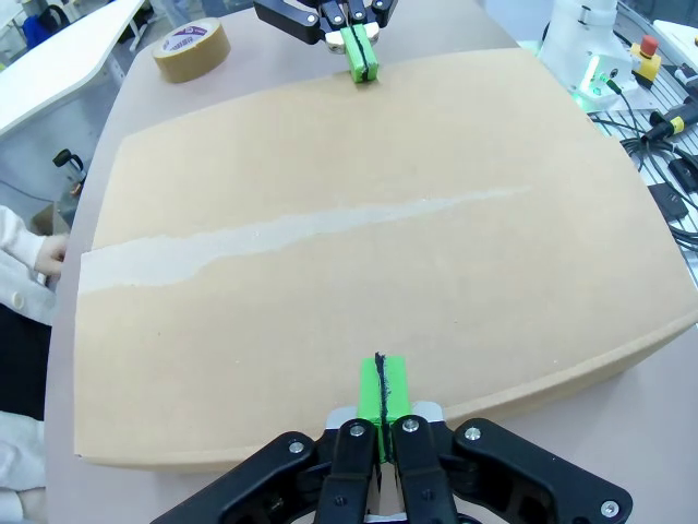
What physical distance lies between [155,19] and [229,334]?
391.4 cm

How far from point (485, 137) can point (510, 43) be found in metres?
0.34

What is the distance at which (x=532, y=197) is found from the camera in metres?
0.20

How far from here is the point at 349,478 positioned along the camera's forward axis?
0.08 meters

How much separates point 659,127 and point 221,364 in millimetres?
716

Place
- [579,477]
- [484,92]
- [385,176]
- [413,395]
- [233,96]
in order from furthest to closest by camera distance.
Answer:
1. [233,96]
2. [484,92]
3. [385,176]
4. [413,395]
5. [579,477]

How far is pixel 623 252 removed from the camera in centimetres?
17.2

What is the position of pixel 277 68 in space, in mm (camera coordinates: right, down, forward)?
(-90, -257, 462)

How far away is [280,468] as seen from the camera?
90mm

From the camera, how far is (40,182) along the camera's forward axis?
1227 mm

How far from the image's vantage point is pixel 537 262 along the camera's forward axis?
0.582 feet

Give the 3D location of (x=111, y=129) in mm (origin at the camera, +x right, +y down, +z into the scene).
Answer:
(-328, -192, 461)

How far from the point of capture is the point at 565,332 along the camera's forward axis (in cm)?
16.1

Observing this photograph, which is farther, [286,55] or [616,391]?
[286,55]

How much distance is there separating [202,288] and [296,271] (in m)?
0.05

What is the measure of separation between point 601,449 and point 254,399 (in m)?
0.23

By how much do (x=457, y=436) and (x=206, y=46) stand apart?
552 mm

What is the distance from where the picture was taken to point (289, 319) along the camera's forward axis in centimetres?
17.8

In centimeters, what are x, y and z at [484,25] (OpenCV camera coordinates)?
(19.5, -34.3, 46.7)

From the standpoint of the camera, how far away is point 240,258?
0.20 meters

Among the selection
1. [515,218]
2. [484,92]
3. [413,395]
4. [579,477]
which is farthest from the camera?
[484,92]

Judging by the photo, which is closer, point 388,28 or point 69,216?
point 388,28

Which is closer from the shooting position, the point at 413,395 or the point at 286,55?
the point at 413,395
